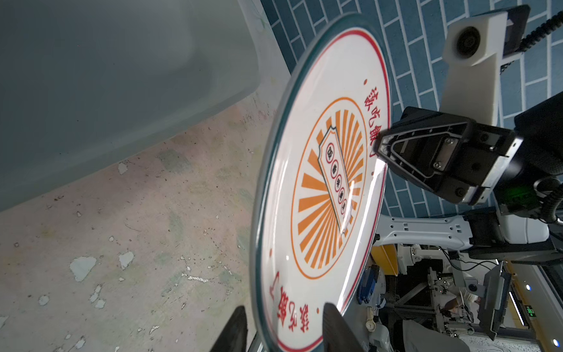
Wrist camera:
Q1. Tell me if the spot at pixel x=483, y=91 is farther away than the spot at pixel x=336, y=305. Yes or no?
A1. Yes.

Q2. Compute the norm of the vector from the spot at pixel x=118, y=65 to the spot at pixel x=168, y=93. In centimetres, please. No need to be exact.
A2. 6 centimetres.

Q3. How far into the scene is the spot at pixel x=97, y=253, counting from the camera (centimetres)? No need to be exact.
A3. 21 centimetres.

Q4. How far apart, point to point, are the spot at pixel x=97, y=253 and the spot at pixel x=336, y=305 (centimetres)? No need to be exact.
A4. 23 centimetres.

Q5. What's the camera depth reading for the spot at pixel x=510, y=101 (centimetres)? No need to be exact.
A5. 55 centimetres.

